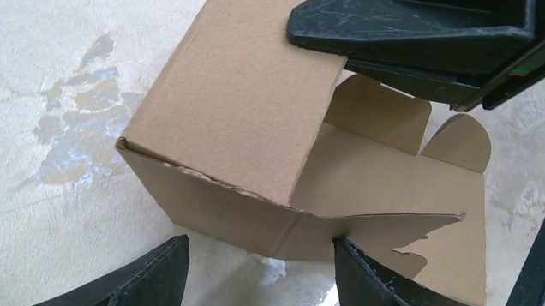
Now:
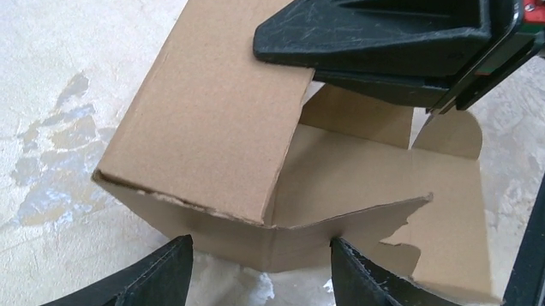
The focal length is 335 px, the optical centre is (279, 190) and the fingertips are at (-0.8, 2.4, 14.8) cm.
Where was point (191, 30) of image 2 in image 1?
[225, 5]
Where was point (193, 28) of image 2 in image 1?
[227, 4]
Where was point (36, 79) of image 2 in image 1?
[61, 36]
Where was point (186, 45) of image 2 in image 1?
[219, 20]
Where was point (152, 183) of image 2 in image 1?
[179, 156]
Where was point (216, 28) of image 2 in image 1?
[250, 6]
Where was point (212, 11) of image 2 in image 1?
out of view
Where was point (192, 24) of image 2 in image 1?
out of view
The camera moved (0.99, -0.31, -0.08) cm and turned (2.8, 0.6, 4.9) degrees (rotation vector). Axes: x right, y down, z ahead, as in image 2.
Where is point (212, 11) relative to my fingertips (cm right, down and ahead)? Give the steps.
In image 1: out of view, so can't triangulate
Estimated depth: about 13.7 cm
Right of the camera = (x - centre x) * depth / focal length = (212 - 279) * 13.7 / 335 = -2.7 cm
Down from the camera = (y - centre y) * depth / focal length = (11 - 190) * 13.7 / 335 = -7.3 cm
Offset = (right, down, depth) - fingertips = (-2.7, -7.3, 13.7) - (-0.8, 2.4, 14.8) = (-1.9, -9.7, -1.1) cm
Between the fingers? no
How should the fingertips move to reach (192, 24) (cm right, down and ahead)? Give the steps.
In image 1: out of view, so can't triangulate
Estimated depth: about 13.4 cm
Right of the camera = (x - centre x) * depth / focal length = (192 - 279) * 13.4 / 335 = -3.5 cm
Down from the camera = (y - centre y) * depth / focal length = (24 - 190) * 13.4 / 335 = -6.6 cm
Offset = (right, down, depth) - fingertips = (-3.5, -6.6, 13.4) - (-0.8, 2.4, 14.8) = (-2.7, -9.0, -1.4) cm
Between the fingers? no
